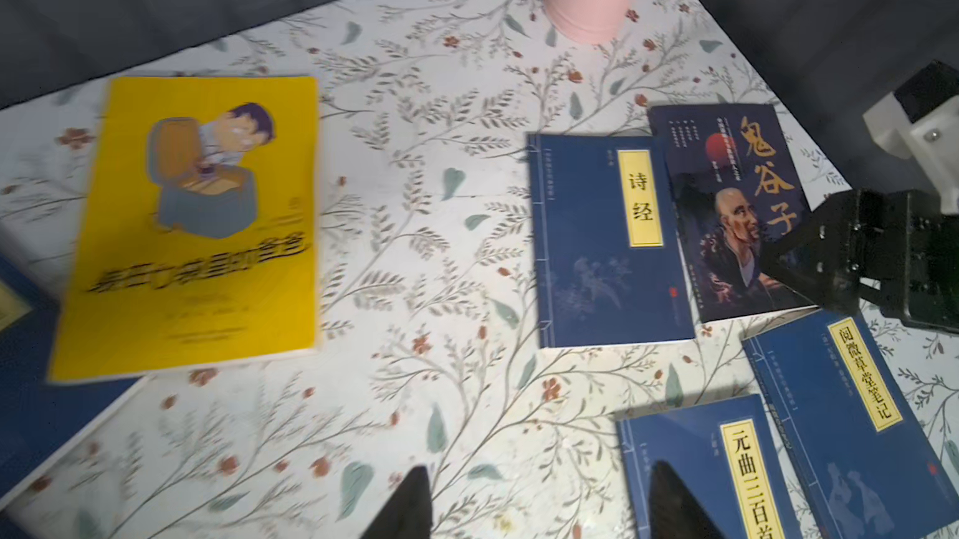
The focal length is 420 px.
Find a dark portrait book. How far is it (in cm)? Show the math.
Position in the image: (734, 177)
Endpoints: (713, 105), (766, 312)
Apparent size = sqrt((766 - 713)**2 + (312 - 105)**2) = 214 px
True size ~ 20.8 cm
Depth = focal length * true size / apparent size = 420 * 20.8 / 214 = 40.8 cm
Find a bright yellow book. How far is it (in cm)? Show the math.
Position in the image: (194, 276)
Endpoints: (183, 367), (184, 77)
Apparent size = sqrt((184 - 183)**2 + (367 - 77)**2) = 290 px
True size ~ 20.9 cm
Depth = focal length * true size / apparent size = 420 * 20.9 / 290 = 30.3 cm
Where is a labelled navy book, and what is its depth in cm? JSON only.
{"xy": [880, 491], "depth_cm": 35.4}
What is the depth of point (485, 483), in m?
0.301
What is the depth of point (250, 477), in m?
0.271
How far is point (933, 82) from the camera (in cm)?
24.4
